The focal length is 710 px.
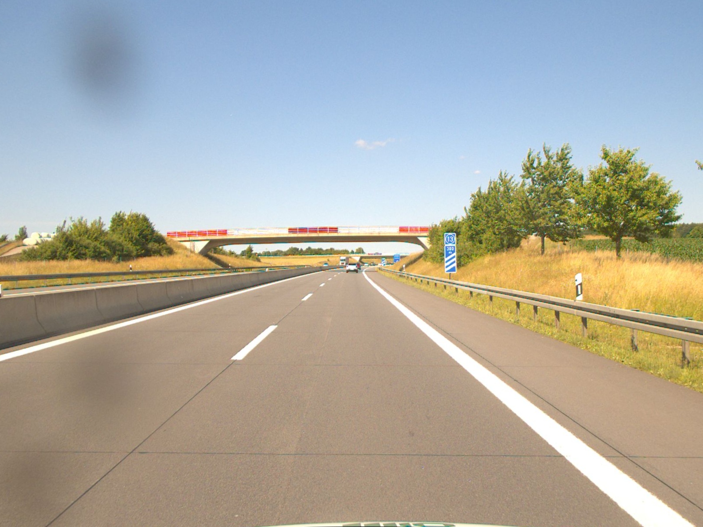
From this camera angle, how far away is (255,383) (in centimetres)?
900

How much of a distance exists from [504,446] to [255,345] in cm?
798

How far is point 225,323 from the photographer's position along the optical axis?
17697 millimetres

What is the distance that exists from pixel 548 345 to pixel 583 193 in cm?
2337

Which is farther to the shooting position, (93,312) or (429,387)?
(93,312)

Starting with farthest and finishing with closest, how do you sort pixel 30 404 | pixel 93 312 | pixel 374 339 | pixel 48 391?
pixel 93 312
pixel 374 339
pixel 48 391
pixel 30 404

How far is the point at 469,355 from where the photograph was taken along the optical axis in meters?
11.7

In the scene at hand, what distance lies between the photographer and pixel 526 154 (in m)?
49.0

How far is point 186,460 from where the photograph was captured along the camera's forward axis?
18.0 feet

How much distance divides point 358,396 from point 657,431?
317cm

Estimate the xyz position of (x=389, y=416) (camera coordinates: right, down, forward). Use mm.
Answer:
(373, 1450, 7077)

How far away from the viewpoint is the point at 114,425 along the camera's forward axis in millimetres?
6649

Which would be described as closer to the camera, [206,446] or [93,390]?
[206,446]

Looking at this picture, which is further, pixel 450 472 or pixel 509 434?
pixel 509 434

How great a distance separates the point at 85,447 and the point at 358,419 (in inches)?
98.8

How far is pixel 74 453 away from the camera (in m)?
5.62

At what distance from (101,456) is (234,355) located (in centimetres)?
609

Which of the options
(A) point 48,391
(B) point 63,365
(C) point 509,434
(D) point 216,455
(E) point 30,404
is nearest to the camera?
(D) point 216,455

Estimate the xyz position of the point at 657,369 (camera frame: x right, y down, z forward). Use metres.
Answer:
(4.47, 1.47, 10.30)

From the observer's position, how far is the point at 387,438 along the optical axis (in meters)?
6.21

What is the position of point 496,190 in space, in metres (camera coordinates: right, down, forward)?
(12.18, -5.86, 59.46)

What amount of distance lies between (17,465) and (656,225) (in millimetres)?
34704

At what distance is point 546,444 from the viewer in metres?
6.05
